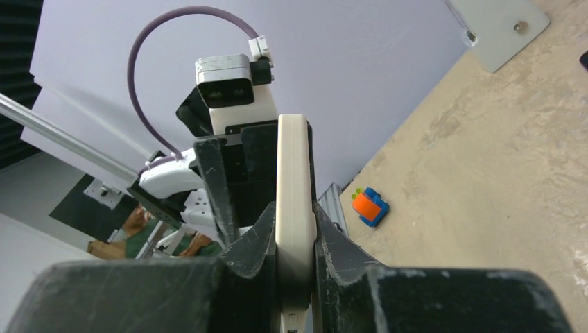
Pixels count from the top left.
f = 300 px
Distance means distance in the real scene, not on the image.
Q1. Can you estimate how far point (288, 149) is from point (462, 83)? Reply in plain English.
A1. 24.1 in

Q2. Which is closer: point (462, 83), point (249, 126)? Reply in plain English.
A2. Point (249, 126) is closer to the camera.

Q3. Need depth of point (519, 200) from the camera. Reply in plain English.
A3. Roughly 14.5 in.

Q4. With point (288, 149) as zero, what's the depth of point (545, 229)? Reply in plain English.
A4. 7.8 in behind.

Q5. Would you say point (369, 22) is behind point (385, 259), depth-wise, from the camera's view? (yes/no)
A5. Yes

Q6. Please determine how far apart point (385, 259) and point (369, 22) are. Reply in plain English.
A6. Roughly 20.6 in in a straight line.

